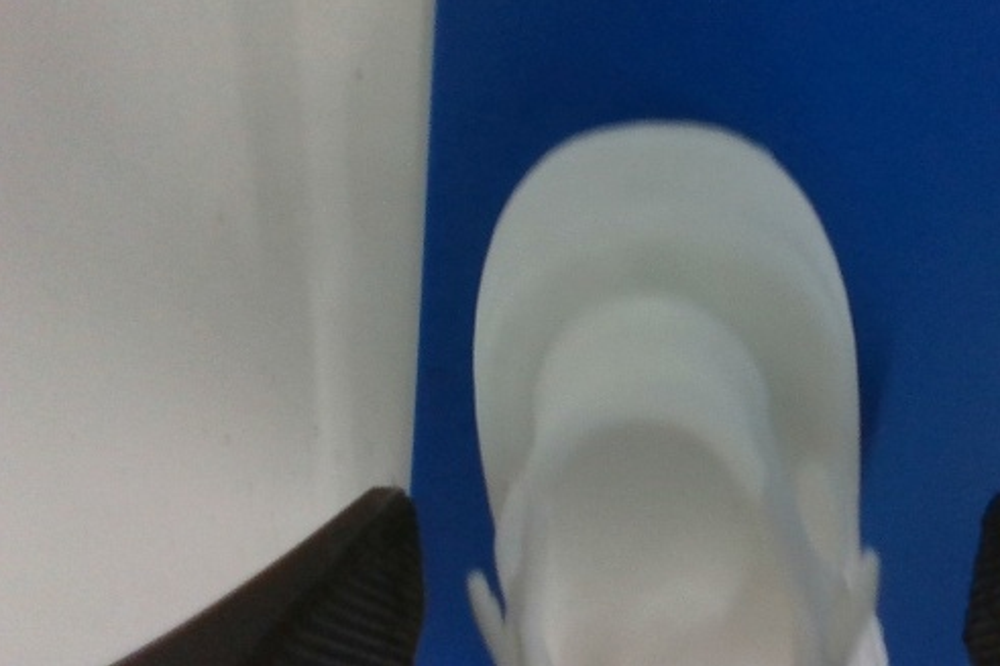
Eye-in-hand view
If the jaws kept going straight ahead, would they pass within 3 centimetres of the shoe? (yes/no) yes
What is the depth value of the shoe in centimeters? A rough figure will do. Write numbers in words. thirteen centimetres
